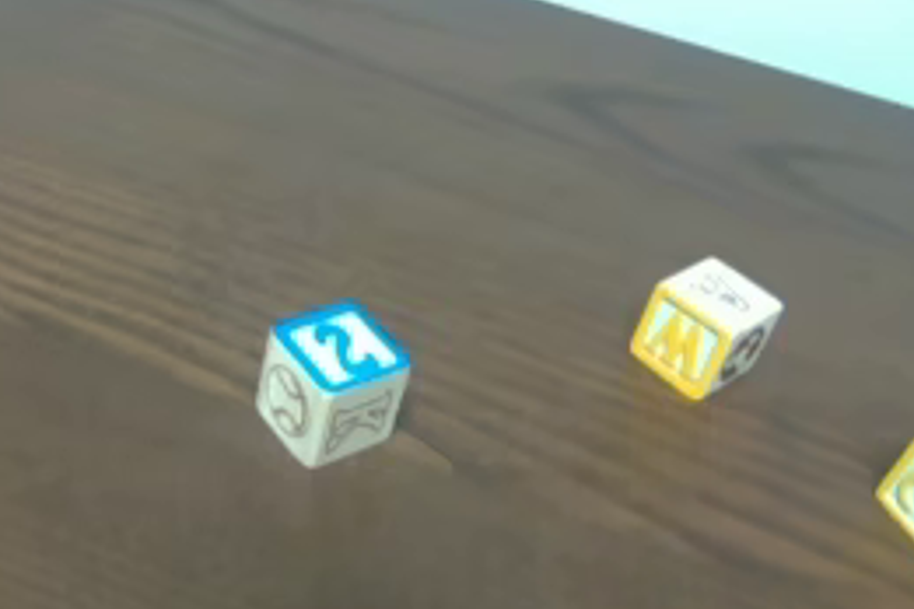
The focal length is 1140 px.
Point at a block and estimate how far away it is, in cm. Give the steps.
Position in the image: (334, 369)
Edges: (261, 406), (407, 357)
Apparent size = sqrt((407 - 261)**2 + (406 - 357)**2) = 154 px
Real size ~ 4.3 cm
Distance from the camera = focal length * real size / apparent size = 1140 * 4.3 / 154 = 31.8 cm
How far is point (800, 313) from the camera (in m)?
0.414
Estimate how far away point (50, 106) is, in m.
0.433
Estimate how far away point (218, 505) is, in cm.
30.3
